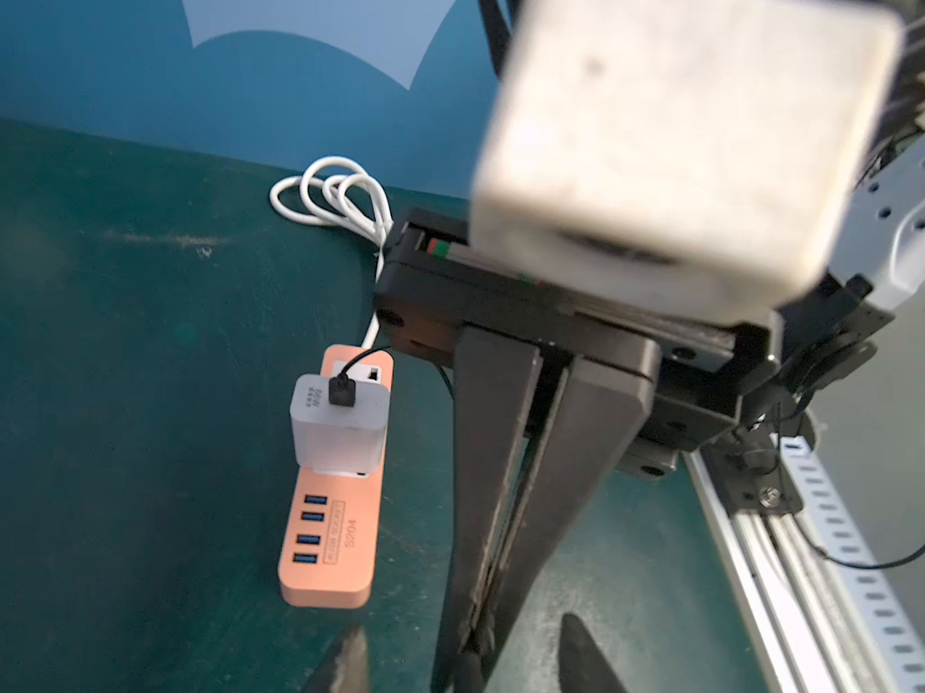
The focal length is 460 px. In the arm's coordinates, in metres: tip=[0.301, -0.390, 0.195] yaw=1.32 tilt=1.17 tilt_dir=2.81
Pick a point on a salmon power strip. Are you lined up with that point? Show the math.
Salmon power strip: pixel (329, 545)
Going straight down, the gripper lands at: (448, 641)
Error right in the picture ≈ -0.044 m
Error up in the picture ≈ 0.065 m
Picture right, in the arm's axes = (cos(yaw), sin(yaw)) = (cos(1.32), sin(1.32)) = (0.248, 0.969)
Picture up, in the arm's axes = (-sin(yaw), cos(yaw)) = (-0.969, 0.248)
Move = error right * picture right + error up * picture up = -0.044 * (0.248, 0.969) + 0.065 * (-0.969, 0.248) = (-0.074, -0.027) m
Goal = tip + move = (0.301, -0.390) + (-0.074, -0.027) = (0.227, -0.417) m
Length of the move = sqrt((-0.074)^2 + (-0.027)^2) = 0.079 m
Lined up (within 0.02 m)? 0.079 >= 0.02, so no
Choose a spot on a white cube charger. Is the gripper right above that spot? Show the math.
White cube charger: pixel (340, 429)
Going straight down, the gripper lands at: (448, 641)
Error right in the picture ≈ -0.045 m
Error up in the picture ≈ 0.106 m
Picture right, in the arm's axes = (cos(yaw), sin(yaw)) = (cos(1.32), sin(1.32)) = (0.248, 0.969)
Picture up, in the arm's axes = (-sin(yaw), cos(yaw)) = (-0.969, 0.248)
Move = error right * picture right + error up * picture up = -0.045 * (0.248, 0.969) + 0.106 * (-0.969, 0.248) = (-0.114, -0.017) m
Goal = tip + move = (0.301, -0.390) + (-0.114, -0.017) = (0.187, -0.407) m
Length of the move = sqrt((-0.114)^2 + (-0.017)^2) = 0.115 m
Lined up (within 0.02 m)? 0.115 >= 0.02, so no
